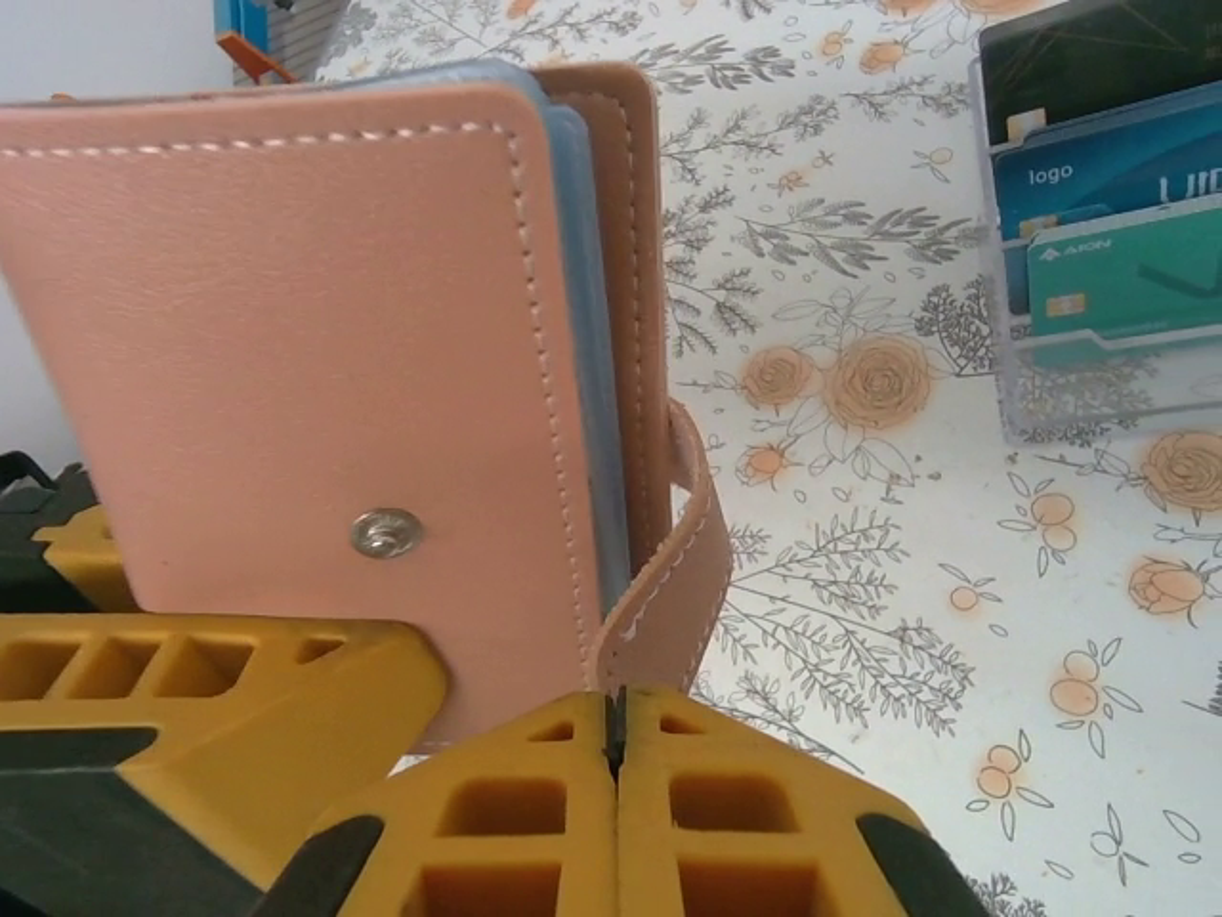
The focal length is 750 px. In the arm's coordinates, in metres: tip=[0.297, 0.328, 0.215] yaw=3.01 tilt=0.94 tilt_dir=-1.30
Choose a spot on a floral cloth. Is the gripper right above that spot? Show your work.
Floral cloth: pixel (974, 619)
Where the gripper would land: (893, 747)
Error right in the image: about 0.033 m
Error up in the image: about 0.041 m
Image right, in the arm's axes = (cos(yaw), sin(yaw)) = (cos(3.01), sin(3.01)) = (-0.991, 0.131)
Image up, in the arm's axes = (-sin(yaw), cos(yaw)) = (-0.131, -0.991)
Move = error right * image right + error up * image up = 0.033 * (-0.991, 0.131) + 0.041 * (-0.131, -0.991) = (-0.038, -0.036) m
New position = tip + move = (0.297, 0.328) + (-0.038, -0.036) = (0.259, 0.292) m
Length of the move = sqrt((-0.038)^2 + (-0.036)^2) = 0.052 m
Lined up (within 0.02 m)? 0.052 >= 0.02, so no
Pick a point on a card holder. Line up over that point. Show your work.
Card holder: pixel (291, 295)
Where the gripper would land: (893, 747)
Error right in the image: about -0.015 m
Error up in the image: about 0.042 m
Image right, in the arm's axes = (cos(yaw), sin(yaw)) = (cos(3.01), sin(3.01)) = (-0.991, 0.131)
Image up, in the arm's axes = (-sin(yaw), cos(yaw)) = (-0.131, -0.991)
Move = error right * image right + error up * image up = -0.015 * (-0.991, 0.131) + 0.042 * (-0.131, -0.991) = (0.009, -0.044) m
New position = tip + move = (0.297, 0.328) + (0.009, -0.044) = (0.306, 0.284) m
Length of the move = sqrt(0.009^2 + (-0.044)^2) = 0.045 m
Lined up before moving (within 0.02 m)? 0.045 >= 0.02, so no
